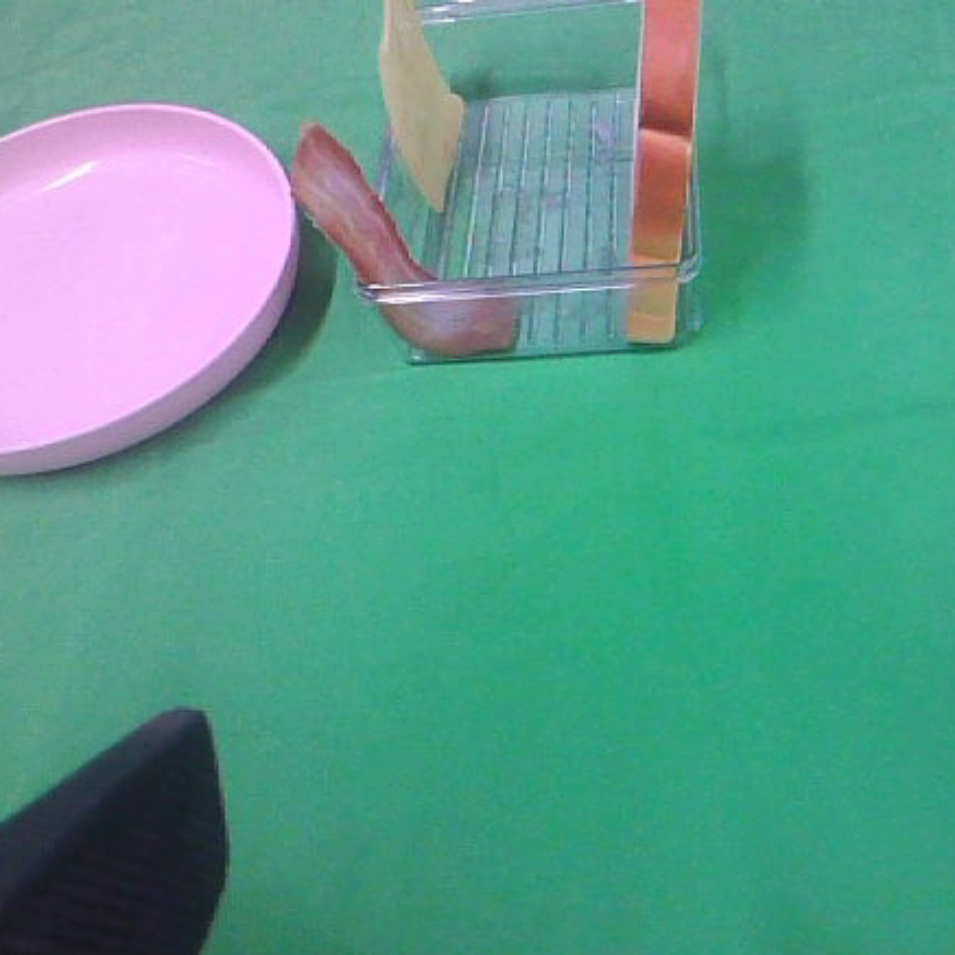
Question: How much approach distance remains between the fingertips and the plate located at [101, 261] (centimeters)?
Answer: Something like 39.2 cm.

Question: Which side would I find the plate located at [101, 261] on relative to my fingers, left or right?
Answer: Left for the plate located at [101, 261].

